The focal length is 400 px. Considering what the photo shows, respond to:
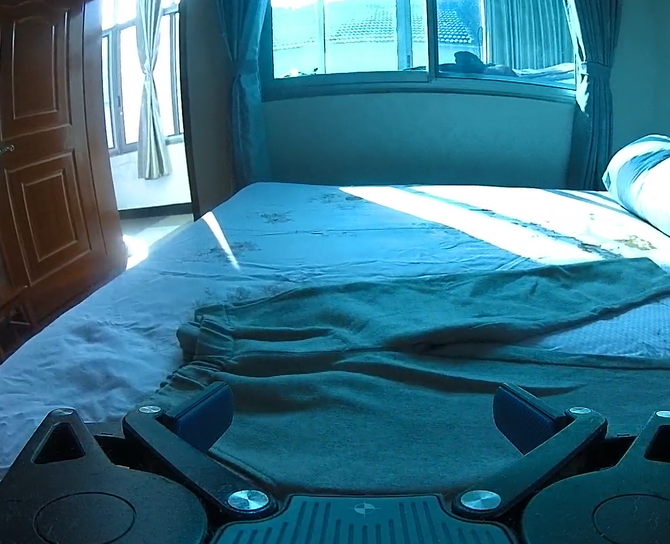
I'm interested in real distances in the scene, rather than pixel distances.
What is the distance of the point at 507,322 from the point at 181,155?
11.840 feet

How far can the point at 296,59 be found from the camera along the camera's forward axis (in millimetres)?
1894

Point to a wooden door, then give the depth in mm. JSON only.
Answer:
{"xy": [41, 137], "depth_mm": 1618}

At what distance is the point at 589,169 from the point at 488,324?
66.53 inches

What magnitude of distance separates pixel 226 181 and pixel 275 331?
1.564 metres

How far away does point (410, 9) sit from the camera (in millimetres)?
1737

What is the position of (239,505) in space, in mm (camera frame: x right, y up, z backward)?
(-18, -41, -60)

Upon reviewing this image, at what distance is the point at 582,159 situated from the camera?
166.9 centimetres

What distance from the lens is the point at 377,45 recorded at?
183.9 cm

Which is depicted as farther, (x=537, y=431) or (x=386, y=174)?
(x=386, y=174)

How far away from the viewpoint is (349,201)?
1240 millimetres

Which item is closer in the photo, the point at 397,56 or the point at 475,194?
the point at 475,194

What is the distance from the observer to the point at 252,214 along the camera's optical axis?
3.734 ft

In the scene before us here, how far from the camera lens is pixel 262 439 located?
35.2 centimetres

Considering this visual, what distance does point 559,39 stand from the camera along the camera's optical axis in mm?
1737

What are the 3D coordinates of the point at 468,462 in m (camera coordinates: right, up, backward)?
(0.114, -0.164, -0.302)

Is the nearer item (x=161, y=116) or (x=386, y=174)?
(x=386, y=174)

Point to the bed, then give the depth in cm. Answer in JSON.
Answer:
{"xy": [365, 227], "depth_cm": 97.6}

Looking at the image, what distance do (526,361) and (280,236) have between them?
66.2cm
